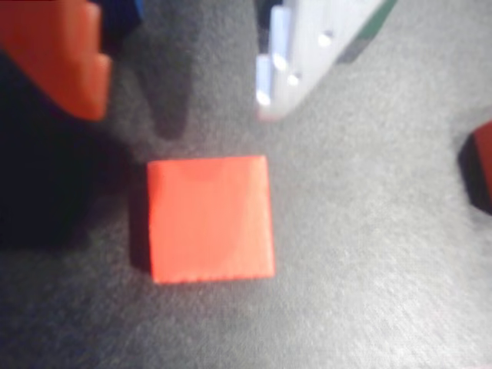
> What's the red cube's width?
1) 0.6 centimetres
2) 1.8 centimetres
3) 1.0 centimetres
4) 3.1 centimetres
4
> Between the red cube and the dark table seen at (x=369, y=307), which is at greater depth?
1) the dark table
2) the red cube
1
